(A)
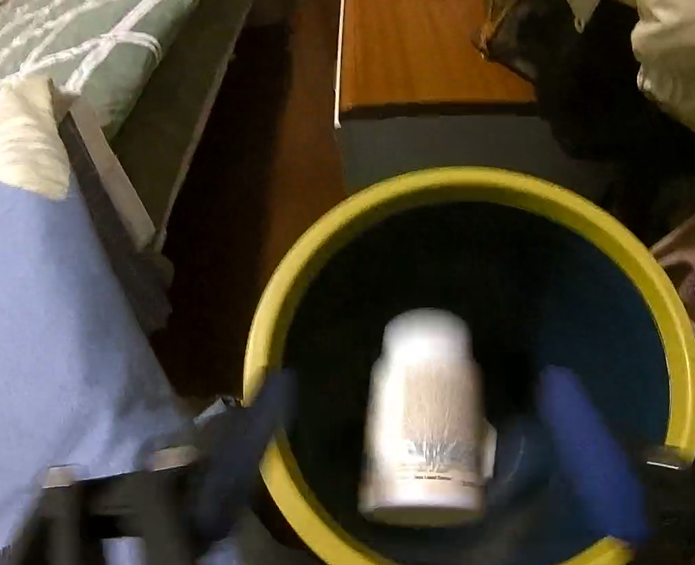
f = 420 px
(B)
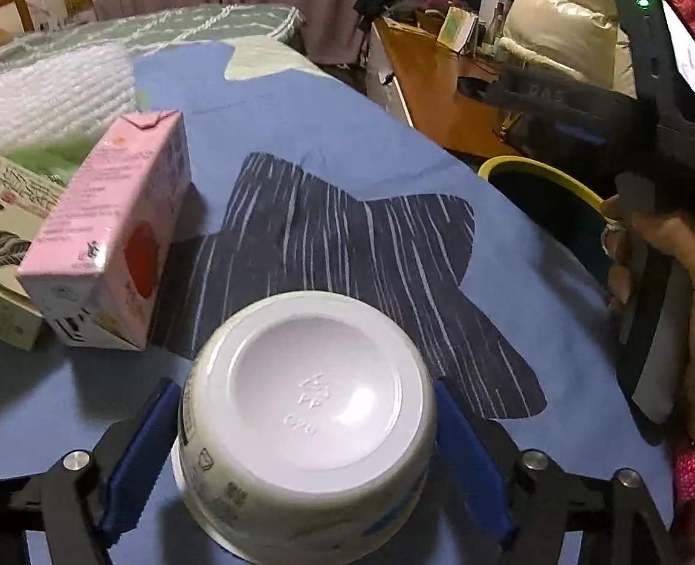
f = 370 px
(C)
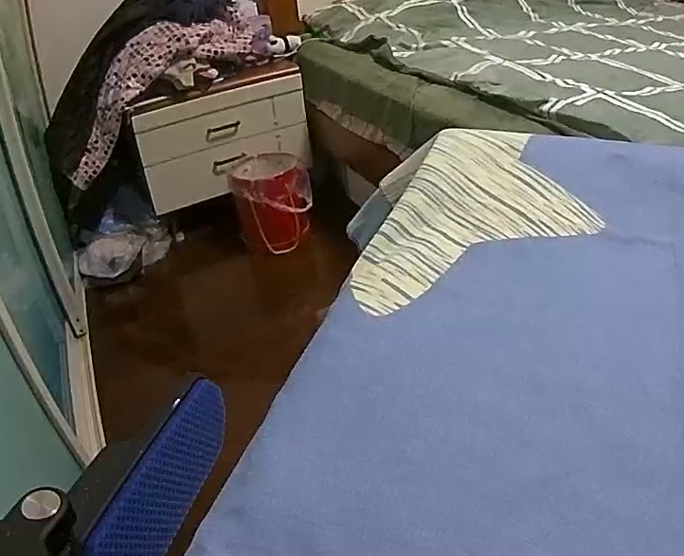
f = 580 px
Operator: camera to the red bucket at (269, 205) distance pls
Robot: 176.2cm.
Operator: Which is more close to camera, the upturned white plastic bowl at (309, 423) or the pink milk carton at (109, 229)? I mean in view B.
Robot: The upturned white plastic bowl.
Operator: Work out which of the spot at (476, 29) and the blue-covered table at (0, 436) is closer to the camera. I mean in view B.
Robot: The blue-covered table at (0, 436).
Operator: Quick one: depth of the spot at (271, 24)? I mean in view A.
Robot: 180.5cm.
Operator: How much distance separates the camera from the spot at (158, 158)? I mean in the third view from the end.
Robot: 79.7cm.
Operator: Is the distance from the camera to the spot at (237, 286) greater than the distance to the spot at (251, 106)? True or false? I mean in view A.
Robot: False.
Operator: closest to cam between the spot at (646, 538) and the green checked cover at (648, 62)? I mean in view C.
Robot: The spot at (646, 538).
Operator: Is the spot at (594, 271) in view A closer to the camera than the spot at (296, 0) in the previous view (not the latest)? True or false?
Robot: True.
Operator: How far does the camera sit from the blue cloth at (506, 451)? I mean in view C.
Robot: 19.9cm.
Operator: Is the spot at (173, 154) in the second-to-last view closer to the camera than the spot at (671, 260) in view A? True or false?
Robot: True.
